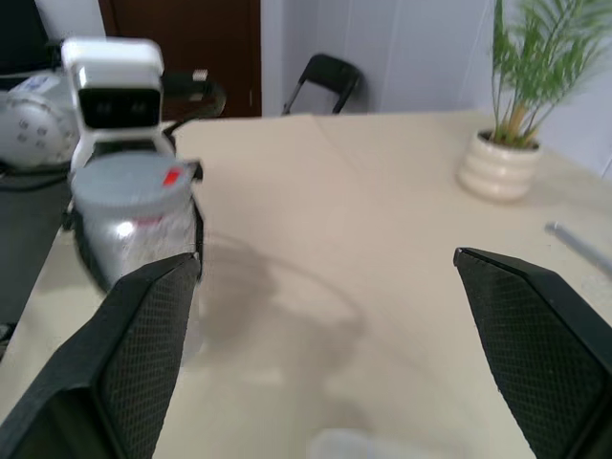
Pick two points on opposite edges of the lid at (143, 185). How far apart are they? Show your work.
Physical span ≈ 5.0 cm
Endpoints: (71, 185), (189, 185)
Span in the image = 189 - 71 = 118 px
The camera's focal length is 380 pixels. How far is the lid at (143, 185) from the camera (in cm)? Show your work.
Distance from the camera = focal length × physical span / span in the image = 380 × 5.0 / 118 = 16.1 cm
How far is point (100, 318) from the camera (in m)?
0.065
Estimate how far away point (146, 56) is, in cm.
19.2
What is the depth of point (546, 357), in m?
0.066
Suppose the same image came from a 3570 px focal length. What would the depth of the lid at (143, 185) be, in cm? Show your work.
Distance from the camera = focal length × physical span / span in the image = 3570 × 5.0 / 118 = 151.3 cm
